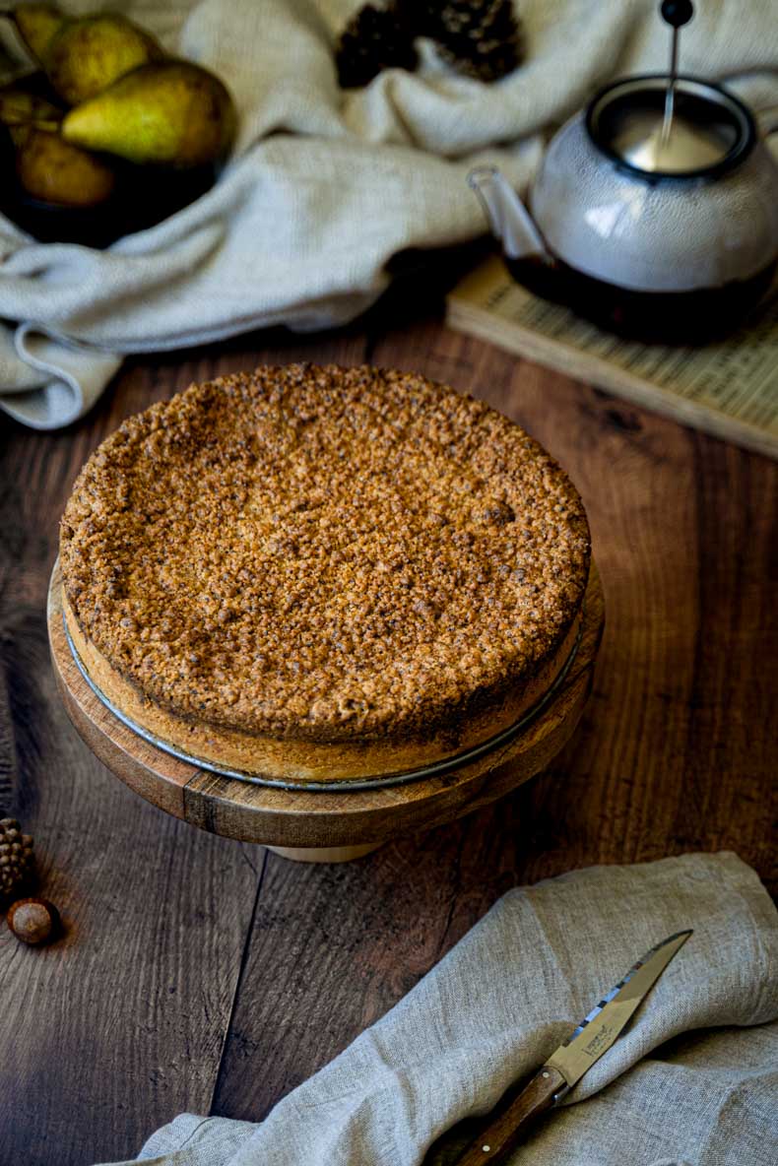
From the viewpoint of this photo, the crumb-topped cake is 903 millimetres away.
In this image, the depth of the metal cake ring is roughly 863 millimetres.
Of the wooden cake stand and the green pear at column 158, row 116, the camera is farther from the green pear.
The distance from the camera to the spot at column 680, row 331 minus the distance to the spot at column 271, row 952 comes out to 254 millimetres.
